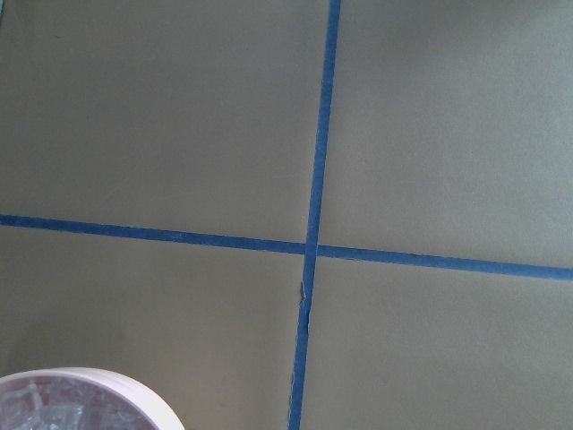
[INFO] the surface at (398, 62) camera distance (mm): 376
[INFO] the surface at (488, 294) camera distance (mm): 353
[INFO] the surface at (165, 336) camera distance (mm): 364
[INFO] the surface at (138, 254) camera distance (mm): 372
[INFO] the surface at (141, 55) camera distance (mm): 390
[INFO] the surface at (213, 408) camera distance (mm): 356
